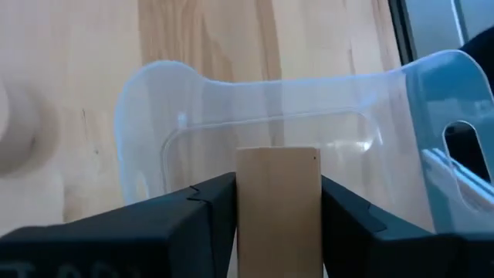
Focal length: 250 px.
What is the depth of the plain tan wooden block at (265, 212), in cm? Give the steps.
Physical size ≈ 2.8 cm
Endpoints: (237, 213), (319, 212)
Size in the image = √((319 − 237)² + (213 − 212)²) = 82 px
Depth = focal length × physical size / size in the image = 250 × 2.8 / 82 = 8.5 cm
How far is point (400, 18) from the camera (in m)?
0.255
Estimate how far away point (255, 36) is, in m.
0.207
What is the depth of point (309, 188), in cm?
8.6
